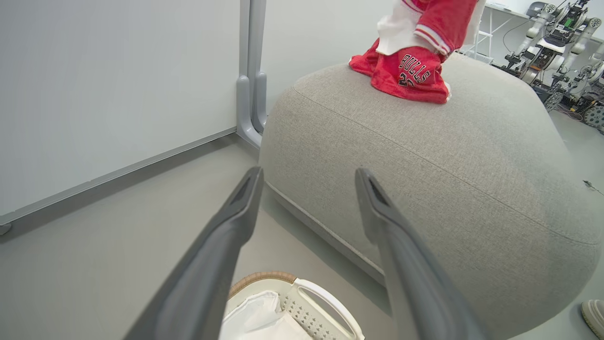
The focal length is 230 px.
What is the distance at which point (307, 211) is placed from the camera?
0.466m

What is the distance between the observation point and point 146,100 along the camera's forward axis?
1.606 ft

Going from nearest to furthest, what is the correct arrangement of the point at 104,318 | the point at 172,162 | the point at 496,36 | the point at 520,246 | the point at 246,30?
1. the point at 520,246
2. the point at 104,318
3. the point at 246,30
4. the point at 172,162
5. the point at 496,36

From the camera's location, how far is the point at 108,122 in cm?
45.6

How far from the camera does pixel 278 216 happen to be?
1.985 ft

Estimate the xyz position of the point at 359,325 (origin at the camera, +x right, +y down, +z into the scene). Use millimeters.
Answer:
(115, 295, 451)

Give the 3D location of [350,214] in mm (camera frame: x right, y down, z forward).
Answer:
(84, 61, 398)

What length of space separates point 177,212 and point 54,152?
10.21 inches

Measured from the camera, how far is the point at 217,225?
0.264ft

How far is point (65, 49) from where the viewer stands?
0.345 metres

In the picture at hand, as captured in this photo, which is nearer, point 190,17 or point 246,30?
point 190,17

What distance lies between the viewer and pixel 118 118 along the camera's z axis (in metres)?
0.466

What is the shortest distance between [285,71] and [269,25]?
16.2 cm

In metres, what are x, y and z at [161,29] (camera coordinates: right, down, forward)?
(-0.281, -0.296, 0.436)

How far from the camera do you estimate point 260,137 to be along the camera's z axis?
0.721 m

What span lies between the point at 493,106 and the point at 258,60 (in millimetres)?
585

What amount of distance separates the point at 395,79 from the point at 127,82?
517 mm

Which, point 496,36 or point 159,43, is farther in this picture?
point 496,36

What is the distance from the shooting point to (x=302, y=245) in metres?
0.559

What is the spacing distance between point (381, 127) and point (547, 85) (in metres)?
2.550

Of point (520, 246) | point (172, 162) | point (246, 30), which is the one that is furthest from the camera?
point (172, 162)

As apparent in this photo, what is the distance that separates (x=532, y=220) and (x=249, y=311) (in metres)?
0.413

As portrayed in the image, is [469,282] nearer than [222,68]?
Yes
